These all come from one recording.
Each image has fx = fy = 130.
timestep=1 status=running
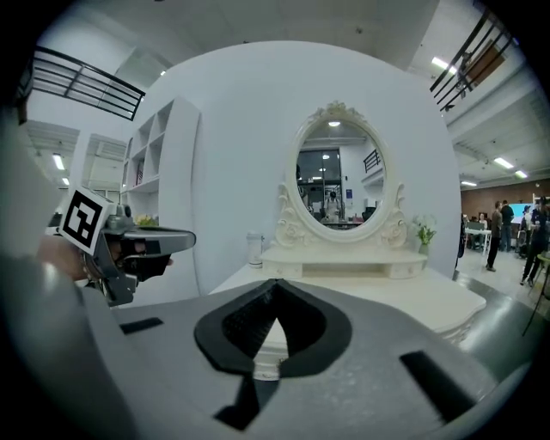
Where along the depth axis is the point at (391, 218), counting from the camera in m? It's about 0.491 m away.
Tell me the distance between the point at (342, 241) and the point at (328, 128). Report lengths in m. approx 0.580 m
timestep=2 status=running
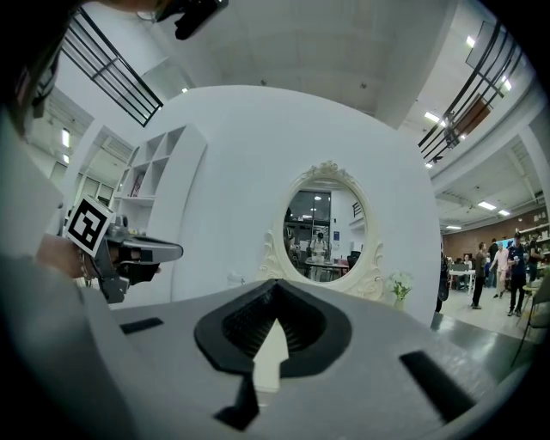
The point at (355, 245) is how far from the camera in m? Roughly 0.623 m.
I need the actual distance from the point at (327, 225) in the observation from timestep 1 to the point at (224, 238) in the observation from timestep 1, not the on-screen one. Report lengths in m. Best guess: 0.607 m.
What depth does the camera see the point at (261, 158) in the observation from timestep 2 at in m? The depth is 0.848 m.
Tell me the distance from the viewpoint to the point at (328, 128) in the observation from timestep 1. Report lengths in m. Maybe 0.578 m.
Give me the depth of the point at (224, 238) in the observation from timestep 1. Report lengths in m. About 0.779 m.
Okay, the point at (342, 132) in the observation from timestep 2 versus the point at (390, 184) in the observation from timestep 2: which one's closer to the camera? the point at (390, 184) in the observation from timestep 2
